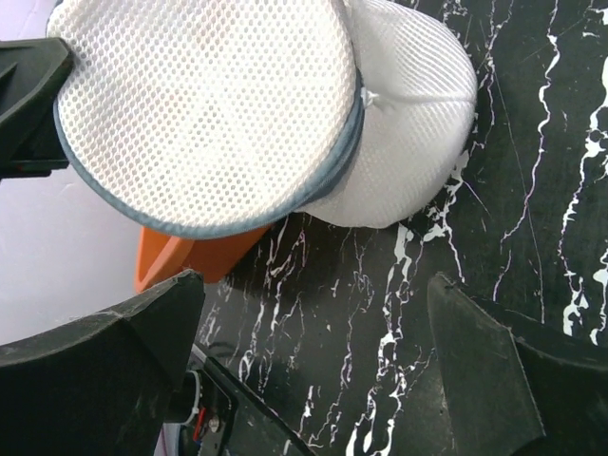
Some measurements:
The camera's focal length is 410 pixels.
Q: The surface at (35, 216) — depth?
A: ~69.7 centimeters
Q: How far does the surface at (121, 342) sit from the surface at (35, 216)?
A: ~72.1 centimeters
Q: How far does the camera sit from the surface at (360, 84)?
A: ~18.6 centimeters
Q: So how far away from us is the surface at (479, 167) in this picture?
A: ~26.8 centimeters
Q: Which is nearer to us in this shot, the surface at (76, 393) or the surface at (541, 132)?
A: the surface at (76, 393)
Q: What depth would a depth sensor at the camera report for the surface at (121, 342)?
A: ~9.5 centimeters
Q: So how far is the surface at (107, 356) from the surface at (360, 84)?
A: ~15.0 centimeters
Q: Compute the depth of the surface at (107, 356) in camera coordinates.
A: ~8.9 centimeters
